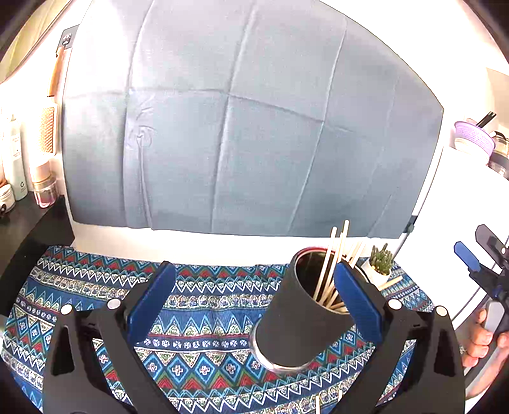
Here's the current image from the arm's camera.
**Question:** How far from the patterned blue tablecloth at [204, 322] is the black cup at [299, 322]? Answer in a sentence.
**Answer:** Going straight from the black cup at [299, 322] to the patterned blue tablecloth at [204, 322] covers 166 millimeters.

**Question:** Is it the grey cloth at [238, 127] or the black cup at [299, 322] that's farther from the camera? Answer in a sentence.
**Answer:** Of the grey cloth at [238, 127] and the black cup at [299, 322], the more remote from the camera is the grey cloth.

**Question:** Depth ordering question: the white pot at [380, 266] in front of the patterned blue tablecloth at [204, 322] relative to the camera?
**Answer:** No.

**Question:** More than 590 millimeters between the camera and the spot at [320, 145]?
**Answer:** No.

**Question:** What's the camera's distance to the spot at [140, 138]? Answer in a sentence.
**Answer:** From the lens, the spot at [140, 138] is about 314 millimeters away.

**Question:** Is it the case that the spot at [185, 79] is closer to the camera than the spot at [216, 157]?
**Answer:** Yes.

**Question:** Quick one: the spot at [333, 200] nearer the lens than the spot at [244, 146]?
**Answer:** No.

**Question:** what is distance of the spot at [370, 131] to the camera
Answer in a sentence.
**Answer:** Measured from the camera, the spot at [370, 131] is 414 millimeters away.

